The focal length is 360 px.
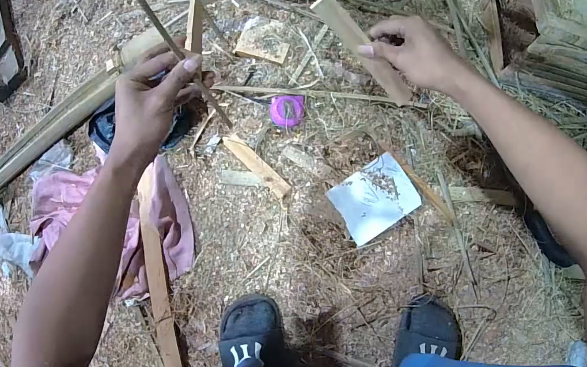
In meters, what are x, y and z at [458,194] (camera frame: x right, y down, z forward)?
(0.296, 0.017, 0.589)

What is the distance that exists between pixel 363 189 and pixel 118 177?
15.49 inches

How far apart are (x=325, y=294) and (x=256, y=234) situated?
0.522ft

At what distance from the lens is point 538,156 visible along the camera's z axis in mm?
270

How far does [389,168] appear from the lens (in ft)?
1.93

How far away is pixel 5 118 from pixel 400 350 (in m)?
1.07

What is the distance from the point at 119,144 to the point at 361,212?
1.302 ft

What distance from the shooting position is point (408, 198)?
0.58m

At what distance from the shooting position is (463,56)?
628 mm

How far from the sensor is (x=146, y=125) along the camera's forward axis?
337 mm

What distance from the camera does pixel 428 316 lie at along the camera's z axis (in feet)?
1.78

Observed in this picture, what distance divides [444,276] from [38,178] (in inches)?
33.30

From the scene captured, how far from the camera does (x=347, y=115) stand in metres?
0.64

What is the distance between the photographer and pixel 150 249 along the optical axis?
1.962ft

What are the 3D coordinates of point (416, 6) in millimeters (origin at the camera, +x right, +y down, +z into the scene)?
(272, -398, 690)

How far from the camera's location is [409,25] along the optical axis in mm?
370

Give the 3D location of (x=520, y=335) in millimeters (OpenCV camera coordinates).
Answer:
(424, 276, 517)

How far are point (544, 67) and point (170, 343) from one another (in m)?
0.85
